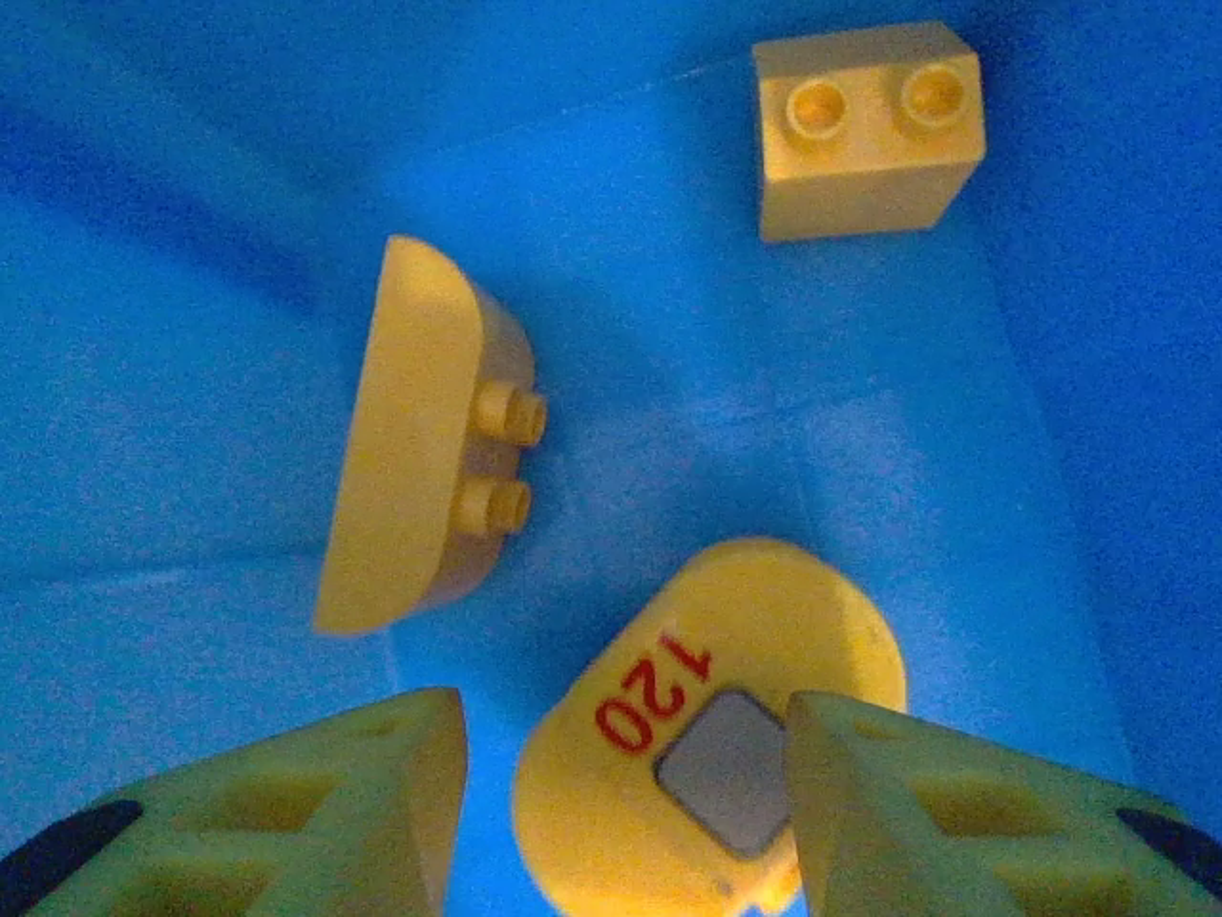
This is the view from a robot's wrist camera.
Roughly how long would you say the curved yellow lego at pixel [411, 449] is? -> It measures roughly 0.051 m.
In the actual world, the two-stud yellow lego at pixel [867, 132] is how far from the curved yellow lego at pixel [411, 449]? -> Roughly 0.084 m.
From where this photo was taken, how far away is the two-stud yellow lego at pixel [867, 132]? -> The depth is 0.111 m.
